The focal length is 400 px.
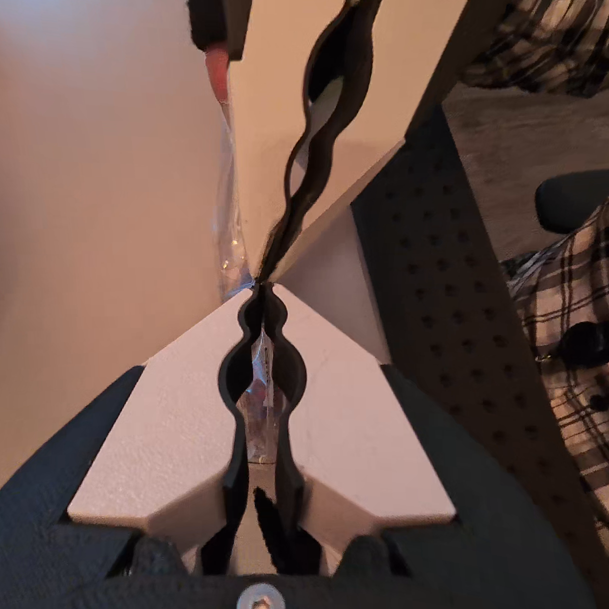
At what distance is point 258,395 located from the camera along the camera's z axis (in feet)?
0.475

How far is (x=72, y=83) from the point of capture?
0.349m

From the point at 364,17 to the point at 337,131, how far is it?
0.030 meters

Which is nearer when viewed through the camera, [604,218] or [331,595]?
[331,595]

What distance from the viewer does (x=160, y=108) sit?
353 mm

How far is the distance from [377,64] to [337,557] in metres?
0.129

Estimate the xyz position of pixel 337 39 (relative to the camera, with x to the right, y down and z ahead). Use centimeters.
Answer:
(0.9, -8.8, 14.2)

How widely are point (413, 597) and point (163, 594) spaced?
0.031m

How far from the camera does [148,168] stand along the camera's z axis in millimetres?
330

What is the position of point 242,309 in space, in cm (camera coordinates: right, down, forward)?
(-1.9, 0.2, 11.6)

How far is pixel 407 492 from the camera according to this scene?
0.067 m

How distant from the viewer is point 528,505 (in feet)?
0.220

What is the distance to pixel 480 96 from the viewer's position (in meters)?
1.473

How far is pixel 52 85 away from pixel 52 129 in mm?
48

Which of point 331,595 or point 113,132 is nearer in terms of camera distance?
point 331,595

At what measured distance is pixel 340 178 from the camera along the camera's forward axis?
5.19 inches

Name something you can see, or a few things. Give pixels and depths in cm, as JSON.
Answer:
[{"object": "white table", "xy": [76, 110], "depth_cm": 34.0}]
